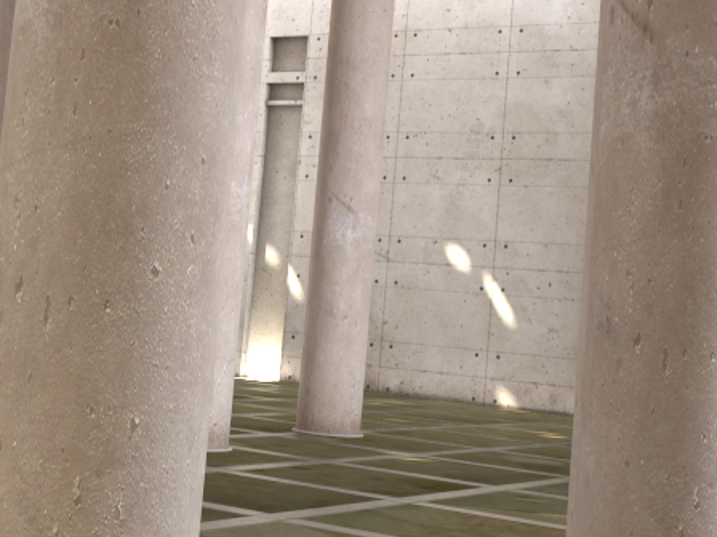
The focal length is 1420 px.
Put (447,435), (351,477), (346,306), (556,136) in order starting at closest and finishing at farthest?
(351,477)
(346,306)
(447,435)
(556,136)

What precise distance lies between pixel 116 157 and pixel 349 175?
12974 mm

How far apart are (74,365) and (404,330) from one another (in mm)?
24056

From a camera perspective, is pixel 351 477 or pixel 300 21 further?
pixel 300 21

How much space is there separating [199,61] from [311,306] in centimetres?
1297

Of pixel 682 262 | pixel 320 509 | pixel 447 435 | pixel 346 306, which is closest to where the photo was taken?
pixel 682 262

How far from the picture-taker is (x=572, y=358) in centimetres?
2660

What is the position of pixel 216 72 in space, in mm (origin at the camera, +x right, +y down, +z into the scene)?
(-470, -651, 4665)

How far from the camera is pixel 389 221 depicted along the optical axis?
94.3ft

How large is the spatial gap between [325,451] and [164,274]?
1087cm

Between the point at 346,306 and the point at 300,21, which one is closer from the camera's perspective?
the point at 346,306

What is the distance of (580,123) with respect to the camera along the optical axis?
26838 millimetres

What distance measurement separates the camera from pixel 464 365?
2769 cm

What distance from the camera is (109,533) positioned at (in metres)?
4.45

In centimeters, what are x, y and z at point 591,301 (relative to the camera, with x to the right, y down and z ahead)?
(101, 14, 623)

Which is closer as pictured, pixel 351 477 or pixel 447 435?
pixel 351 477

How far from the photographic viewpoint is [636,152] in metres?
6.08

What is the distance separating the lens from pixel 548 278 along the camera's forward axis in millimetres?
26939

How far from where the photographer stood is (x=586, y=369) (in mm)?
6228

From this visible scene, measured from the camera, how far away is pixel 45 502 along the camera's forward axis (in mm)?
4426

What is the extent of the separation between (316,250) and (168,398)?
42.6 ft

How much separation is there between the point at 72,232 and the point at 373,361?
24359mm

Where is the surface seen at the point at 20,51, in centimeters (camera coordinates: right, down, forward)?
(-112, -72, 463)
